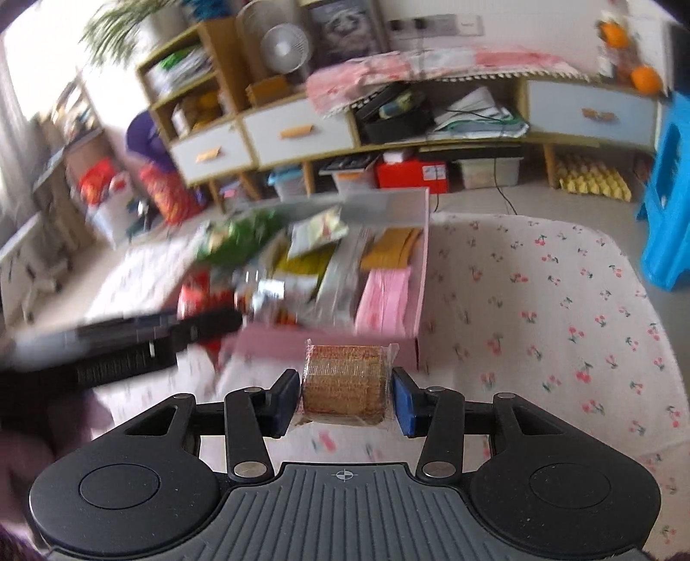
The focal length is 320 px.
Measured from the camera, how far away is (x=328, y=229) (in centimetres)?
30.9

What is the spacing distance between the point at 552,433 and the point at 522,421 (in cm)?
1.1

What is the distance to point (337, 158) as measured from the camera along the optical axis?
3.398 ft

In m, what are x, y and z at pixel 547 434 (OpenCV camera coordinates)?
(0.048, 0.032, 0.060)

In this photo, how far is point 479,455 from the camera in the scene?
0.560 feet

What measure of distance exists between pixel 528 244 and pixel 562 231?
0.176ft

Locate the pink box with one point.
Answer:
(421, 276)

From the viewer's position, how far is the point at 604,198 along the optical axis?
2.532 feet

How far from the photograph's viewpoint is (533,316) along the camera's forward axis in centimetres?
22.9

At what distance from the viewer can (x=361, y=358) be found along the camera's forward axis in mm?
130

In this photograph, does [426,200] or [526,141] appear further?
[526,141]

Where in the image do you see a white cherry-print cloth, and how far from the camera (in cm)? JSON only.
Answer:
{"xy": [539, 311], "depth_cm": 23.1}

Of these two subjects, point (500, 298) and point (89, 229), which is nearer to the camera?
point (500, 298)

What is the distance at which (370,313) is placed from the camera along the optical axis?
241 millimetres

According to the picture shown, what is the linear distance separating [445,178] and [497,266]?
77.0 cm

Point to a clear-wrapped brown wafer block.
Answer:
(343, 389)

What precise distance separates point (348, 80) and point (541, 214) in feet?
2.26

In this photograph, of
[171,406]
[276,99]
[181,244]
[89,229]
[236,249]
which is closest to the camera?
[171,406]

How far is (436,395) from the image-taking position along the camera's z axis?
90mm

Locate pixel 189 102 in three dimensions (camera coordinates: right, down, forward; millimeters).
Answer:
(-635, -789, 1018)
